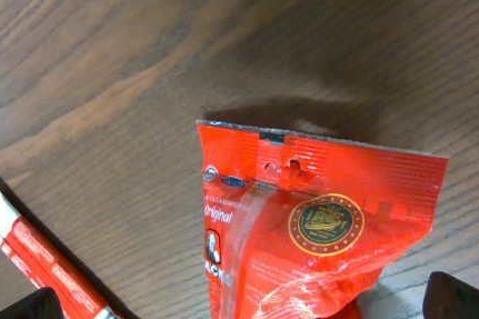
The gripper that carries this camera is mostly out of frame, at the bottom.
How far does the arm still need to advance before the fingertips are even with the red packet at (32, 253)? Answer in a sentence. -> It's 4.7 inches.
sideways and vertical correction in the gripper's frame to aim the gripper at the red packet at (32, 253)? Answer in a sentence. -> You'd move 5.2 inches left and 2.8 inches down.
